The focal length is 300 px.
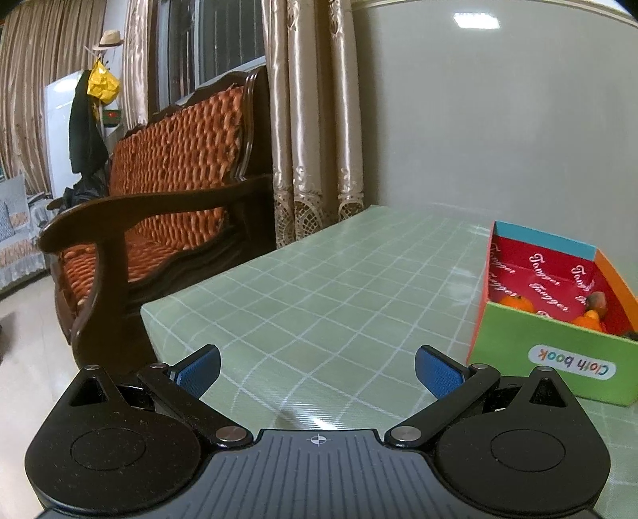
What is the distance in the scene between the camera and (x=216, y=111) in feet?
2.492

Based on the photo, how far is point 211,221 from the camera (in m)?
0.785

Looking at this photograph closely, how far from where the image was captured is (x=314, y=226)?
0.673 meters

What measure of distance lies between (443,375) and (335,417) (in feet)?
0.282

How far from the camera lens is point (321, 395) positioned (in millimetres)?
183

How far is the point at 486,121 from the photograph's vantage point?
1.575 ft

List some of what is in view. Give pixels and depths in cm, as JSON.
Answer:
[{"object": "green checked table", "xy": [339, 288], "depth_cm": 31.5}]

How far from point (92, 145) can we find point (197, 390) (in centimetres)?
223.0

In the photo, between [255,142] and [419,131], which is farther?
[255,142]

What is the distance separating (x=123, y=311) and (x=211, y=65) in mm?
1238

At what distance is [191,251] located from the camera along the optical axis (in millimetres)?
688

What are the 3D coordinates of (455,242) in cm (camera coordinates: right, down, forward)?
(21.5, -5.1, 43.2)

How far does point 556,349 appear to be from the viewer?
147mm

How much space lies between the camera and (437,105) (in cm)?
53.3

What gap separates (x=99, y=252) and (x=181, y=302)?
0.333m

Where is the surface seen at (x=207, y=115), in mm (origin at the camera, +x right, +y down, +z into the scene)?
(-346, -497, 789)

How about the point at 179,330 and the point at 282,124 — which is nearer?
the point at 179,330

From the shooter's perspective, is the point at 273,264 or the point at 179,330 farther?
the point at 273,264
